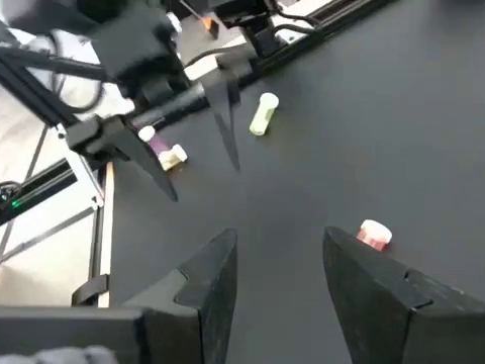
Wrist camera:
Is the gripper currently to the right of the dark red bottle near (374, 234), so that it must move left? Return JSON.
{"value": false}

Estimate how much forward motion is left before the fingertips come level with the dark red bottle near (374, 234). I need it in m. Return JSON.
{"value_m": 0.16}

